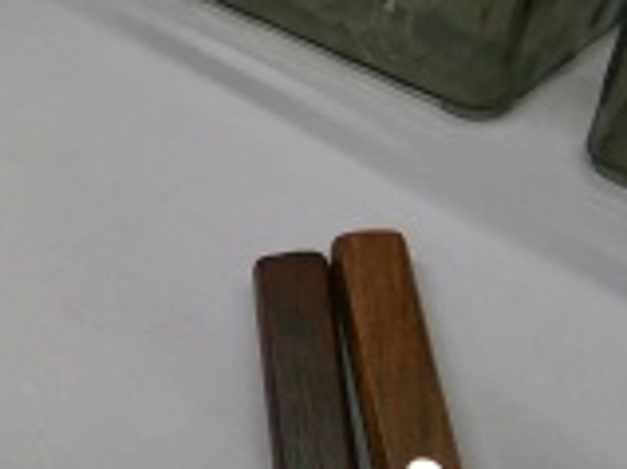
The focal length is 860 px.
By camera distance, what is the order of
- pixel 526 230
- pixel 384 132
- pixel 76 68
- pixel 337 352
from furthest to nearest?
pixel 76 68
pixel 384 132
pixel 526 230
pixel 337 352

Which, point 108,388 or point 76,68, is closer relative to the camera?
point 108,388

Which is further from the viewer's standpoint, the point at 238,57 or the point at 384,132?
the point at 238,57

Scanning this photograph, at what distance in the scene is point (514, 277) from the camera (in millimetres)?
191

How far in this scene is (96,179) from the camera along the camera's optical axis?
0.217 m

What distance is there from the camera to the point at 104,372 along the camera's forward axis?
17.1cm

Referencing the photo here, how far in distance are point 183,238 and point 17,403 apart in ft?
0.186

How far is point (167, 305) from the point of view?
0.607 ft

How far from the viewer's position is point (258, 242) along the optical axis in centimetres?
19.9

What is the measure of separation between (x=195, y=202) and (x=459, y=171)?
0.064m

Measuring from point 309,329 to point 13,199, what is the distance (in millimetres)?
92

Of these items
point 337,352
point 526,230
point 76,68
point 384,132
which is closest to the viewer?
point 337,352

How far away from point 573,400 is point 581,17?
112 mm

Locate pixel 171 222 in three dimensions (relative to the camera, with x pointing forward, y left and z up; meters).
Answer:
(0.204, 0.034, 0.003)

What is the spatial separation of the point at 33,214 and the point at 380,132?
3.58 inches

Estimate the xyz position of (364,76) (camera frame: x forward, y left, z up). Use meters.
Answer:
(0.247, -0.013, 0.043)

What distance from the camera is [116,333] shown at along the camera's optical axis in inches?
7.05

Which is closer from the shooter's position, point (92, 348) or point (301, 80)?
point (92, 348)

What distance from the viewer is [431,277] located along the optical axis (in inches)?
7.53

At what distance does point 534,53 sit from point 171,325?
11.5cm

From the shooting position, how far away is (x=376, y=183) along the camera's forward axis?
0.703 feet

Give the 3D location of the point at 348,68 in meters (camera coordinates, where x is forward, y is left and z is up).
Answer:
(0.250, -0.009, 0.046)

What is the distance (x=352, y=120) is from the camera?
0.765 ft
